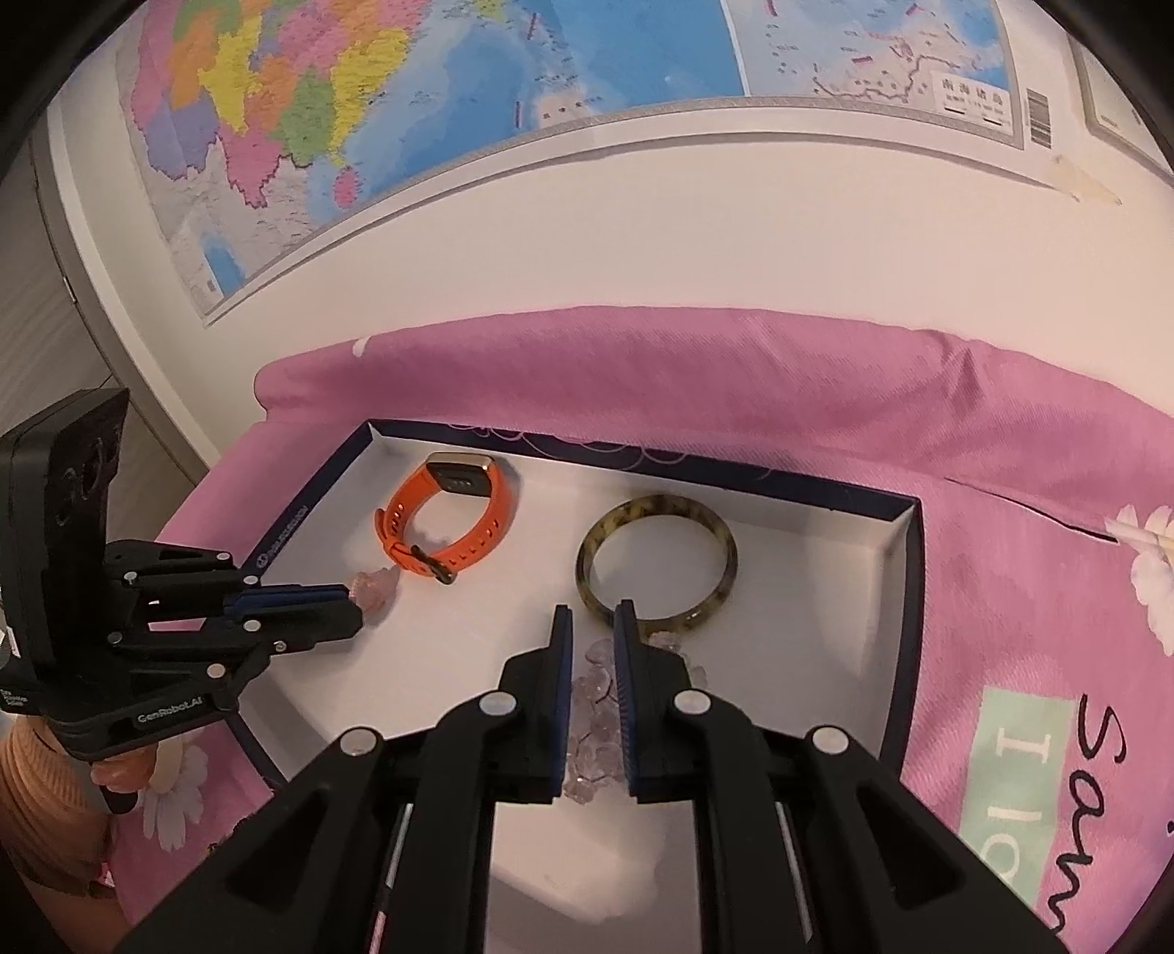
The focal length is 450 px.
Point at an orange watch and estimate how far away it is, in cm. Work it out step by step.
Pixel: (470, 475)
Endpoints: (400, 566), (497, 464)
Size in the image = √((497 − 400)² + (566 − 464)²) = 141 px
Actual size ≈ 6.5 cm
Depth = focal length × actual size ÷ size in the image = 450 × 6.5 ÷ 141 = 20.7 cm
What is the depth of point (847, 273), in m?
0.17
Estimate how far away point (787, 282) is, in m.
0.19
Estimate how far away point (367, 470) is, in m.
0.27
